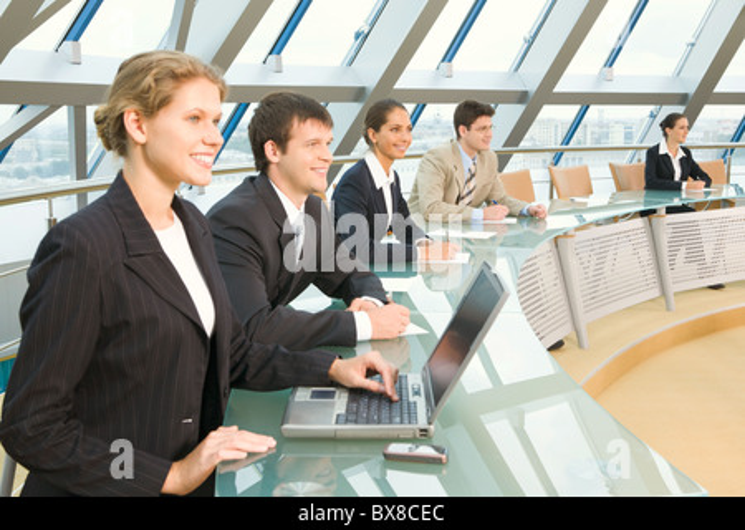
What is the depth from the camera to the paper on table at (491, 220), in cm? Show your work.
Opposite edges: (471, 220), (517, 220)
Actual size across the line of sight ≈ 25.2 cm
Size in pixels = 517 − 471 = 46 px
Focal length ≈ 760 px
Distance = focal length × actual size / size in pixels = 760 × 25.2 / 46 = 416.3 cm
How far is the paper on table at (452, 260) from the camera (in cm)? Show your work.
Opposite edges: (418, 259), (469, 258)
Actual size across the line of sight ≈ 21.3 cm
Size in pixels = √((469 − 418)² + (259 − 258)²) = 51 px
Distance = focal length × actual size / size in pixels = 760 × 21.3 / 51 = 317.4 cm
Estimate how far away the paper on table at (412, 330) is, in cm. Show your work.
Opposite edges: (400, 334), (428, 332)
Actual size across the line of sight ≈ 7.9 cm
Size in pixels = √((428 − 400)² + (334 − 332)²) = 28 px
Distance = focal length × actual size / size in pixels = 760 × 7.9 / 28 = 214.4 cm
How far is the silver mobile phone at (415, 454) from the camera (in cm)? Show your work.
Opposite edges: (383, 451), (447, 455)
Actual size across the line of sight ≈ 11.1 cm
Size in pixels = √((447 − 383)² + (455 − 451)²) = 64 px
Distance = focal length × actual size / size in pixels = 760 × 11.1 / 64 = 131.8 cm
